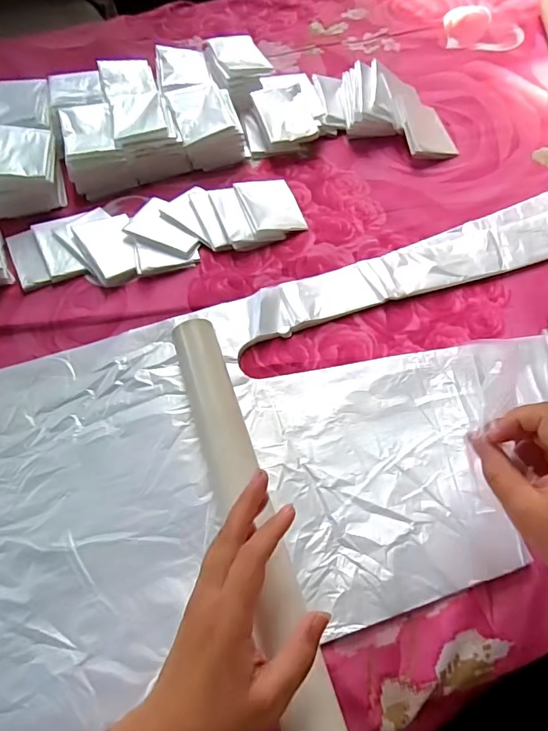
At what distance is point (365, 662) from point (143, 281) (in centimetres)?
39.0

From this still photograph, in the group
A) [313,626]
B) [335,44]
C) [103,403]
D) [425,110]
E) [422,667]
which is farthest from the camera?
[335,44]

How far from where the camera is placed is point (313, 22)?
2.256ft

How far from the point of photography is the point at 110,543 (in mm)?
362

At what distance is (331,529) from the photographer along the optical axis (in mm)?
359

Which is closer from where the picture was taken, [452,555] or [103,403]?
[452,555]

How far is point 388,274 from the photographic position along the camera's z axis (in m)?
0.47

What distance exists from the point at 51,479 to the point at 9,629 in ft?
0.36

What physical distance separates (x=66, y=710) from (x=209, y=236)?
0.42m

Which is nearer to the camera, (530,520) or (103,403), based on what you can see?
(530,520)

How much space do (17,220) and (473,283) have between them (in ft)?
1.64

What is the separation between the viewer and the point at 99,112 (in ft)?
1.77

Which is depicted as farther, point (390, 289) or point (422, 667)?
point (390, 289)

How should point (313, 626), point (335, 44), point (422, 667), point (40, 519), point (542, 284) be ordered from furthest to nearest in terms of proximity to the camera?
point (335, 44) > point (542, 284) > point (40, 519) > point (422, 667) > point (313, 626)

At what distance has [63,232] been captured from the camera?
501 millimetres

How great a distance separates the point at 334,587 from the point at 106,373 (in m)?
0.27

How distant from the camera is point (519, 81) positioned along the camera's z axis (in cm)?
60.9

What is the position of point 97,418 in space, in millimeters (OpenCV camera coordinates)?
(-158, 48, 410)

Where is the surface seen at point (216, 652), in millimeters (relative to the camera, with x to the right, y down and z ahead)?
(-31, 154, 245)

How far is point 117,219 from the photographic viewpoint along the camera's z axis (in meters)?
0.51

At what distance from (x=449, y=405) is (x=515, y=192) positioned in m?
0.29

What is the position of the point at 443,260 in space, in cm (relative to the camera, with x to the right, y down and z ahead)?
(17.5, -10.9, 47.4)

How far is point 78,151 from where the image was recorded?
513 millimetres
